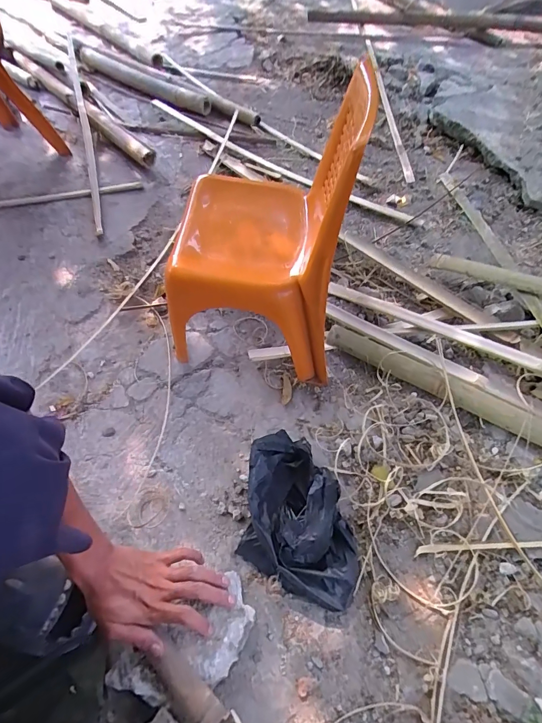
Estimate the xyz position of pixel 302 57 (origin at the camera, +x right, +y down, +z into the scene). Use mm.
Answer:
(115, -1100, 1368)

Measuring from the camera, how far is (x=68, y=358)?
770 mm

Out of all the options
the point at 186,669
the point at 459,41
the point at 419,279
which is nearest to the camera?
the point at 186,669

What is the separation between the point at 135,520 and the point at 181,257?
425 mm

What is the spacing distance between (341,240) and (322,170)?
286 millimetres

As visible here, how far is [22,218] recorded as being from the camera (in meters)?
1.053

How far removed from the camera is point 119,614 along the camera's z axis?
46.5 cm

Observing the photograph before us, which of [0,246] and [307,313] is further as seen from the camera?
[0,246]

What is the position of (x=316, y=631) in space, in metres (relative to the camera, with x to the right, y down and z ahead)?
(0.064, 0.376, 0.526)

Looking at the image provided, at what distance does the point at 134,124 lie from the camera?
1.351 m

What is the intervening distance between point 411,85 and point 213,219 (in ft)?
3.433

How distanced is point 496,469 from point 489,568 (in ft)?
0.481

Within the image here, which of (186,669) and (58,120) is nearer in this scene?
(186,669)

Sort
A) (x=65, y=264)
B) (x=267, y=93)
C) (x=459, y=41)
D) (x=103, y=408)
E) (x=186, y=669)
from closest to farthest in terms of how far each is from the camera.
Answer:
1. (x=186, y=669)
2. (x=103, y=408)
3. (x=65, y=264)
4. (x=267, y=93)
5. (x=459, y=41)

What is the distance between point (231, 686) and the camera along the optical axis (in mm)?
496

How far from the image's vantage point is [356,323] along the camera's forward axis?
77.3 cm

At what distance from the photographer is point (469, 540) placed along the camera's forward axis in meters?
0.557

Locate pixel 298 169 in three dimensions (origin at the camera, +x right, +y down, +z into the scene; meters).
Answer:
(0.076, -0.536, 1.051)

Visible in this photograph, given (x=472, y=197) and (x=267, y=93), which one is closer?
(x=472, y=197)

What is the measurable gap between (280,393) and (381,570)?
33.4 centimetres

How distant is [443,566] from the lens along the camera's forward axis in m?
0.551

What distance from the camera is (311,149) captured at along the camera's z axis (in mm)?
1133

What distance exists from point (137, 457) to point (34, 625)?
25.5 centimetres
